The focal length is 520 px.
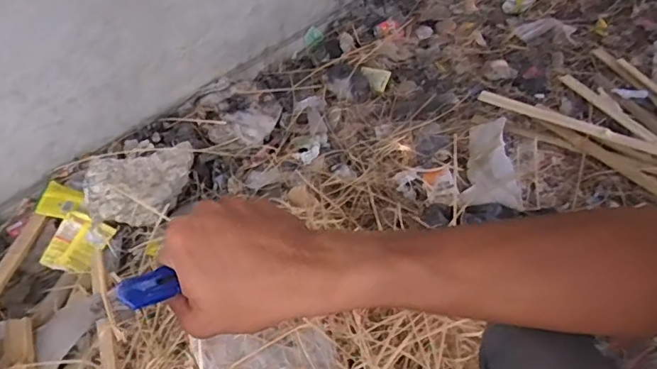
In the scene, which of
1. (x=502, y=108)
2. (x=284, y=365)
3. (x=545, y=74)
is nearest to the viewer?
(x=284, y=365)

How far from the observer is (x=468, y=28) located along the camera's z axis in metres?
1.527

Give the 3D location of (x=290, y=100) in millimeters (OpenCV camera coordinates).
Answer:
(-98, -217, 1354)

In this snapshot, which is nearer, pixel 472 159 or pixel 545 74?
pixel 472 159

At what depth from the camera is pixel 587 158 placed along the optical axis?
3.659 feet

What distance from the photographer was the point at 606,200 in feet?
3.385

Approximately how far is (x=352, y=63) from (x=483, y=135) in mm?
395

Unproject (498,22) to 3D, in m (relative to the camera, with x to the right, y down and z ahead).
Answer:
(0.495, -0.472, 1.526)

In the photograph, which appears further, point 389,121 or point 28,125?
point 389,121

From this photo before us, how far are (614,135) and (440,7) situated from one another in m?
0.733

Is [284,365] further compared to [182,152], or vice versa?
[182,152]

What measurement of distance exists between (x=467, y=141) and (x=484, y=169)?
9.4cm

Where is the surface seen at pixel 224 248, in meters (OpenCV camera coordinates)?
(-0.066, 0.040, 0.333)

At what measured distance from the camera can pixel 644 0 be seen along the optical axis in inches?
57.11

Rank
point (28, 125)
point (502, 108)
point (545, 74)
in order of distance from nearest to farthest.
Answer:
point (28, 125), point (502, 108), point (545, 74)

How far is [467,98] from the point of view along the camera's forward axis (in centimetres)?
127.5

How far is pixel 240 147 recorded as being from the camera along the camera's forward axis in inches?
47.76

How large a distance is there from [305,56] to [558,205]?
0.779 metres

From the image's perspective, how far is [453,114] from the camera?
1.266 meters

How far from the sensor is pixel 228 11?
1.282m

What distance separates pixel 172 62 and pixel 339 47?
473 mm

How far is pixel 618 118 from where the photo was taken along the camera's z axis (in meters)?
1.165

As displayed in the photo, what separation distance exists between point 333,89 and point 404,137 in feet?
0.891
